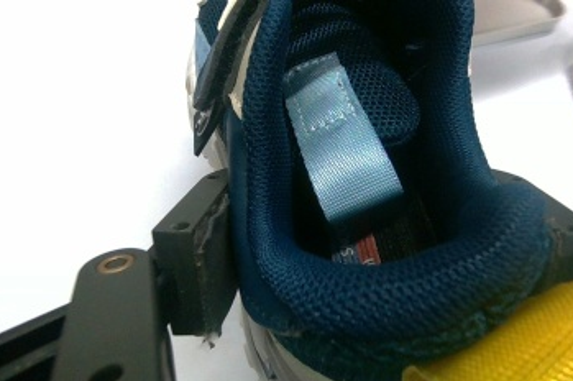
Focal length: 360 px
**To set a sponge in the same half of the image as the shoe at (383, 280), should the robot put it in the right or left half?**
right

**To centre the shoe in a zoomed-in view, which direction should the image itself be dragged, right or left?**
left

